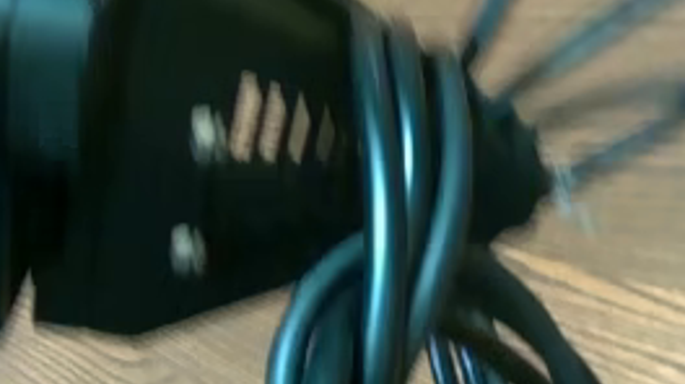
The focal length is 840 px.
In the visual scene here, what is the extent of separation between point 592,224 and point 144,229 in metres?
0.412

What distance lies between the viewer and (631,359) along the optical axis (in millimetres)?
422

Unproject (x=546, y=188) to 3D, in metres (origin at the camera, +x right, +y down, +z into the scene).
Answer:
(0.035, -0.001, 0.146)

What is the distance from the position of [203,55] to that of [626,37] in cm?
53.2

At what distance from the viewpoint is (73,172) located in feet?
0.326

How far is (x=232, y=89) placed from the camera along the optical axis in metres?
0.114

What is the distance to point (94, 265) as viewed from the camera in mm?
122

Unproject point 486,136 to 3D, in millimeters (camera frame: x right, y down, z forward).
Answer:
(24, -9, 139)

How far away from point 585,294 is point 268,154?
1.229ft

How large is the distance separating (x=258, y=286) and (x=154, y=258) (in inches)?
0.73

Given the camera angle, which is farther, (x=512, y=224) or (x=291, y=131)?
(x=512, y=224)

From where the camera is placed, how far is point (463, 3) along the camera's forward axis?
72.6 cm

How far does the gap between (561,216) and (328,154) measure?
1.336 feet

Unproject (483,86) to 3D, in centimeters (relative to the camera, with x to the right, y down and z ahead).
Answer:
(10.7, -7.9, 63.6)

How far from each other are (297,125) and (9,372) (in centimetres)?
64.6

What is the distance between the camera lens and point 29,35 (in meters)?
0.091

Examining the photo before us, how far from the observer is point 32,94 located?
92 millimetres

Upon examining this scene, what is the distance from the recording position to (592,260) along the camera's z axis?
475 mm

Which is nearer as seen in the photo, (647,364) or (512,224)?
(512,224)

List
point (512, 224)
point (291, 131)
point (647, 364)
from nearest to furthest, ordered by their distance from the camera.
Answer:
point (291, 131) < point (512, 224) < point (647, 364)

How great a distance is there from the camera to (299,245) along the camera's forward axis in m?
0.133

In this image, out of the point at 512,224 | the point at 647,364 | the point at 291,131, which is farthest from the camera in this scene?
the point at 647,364
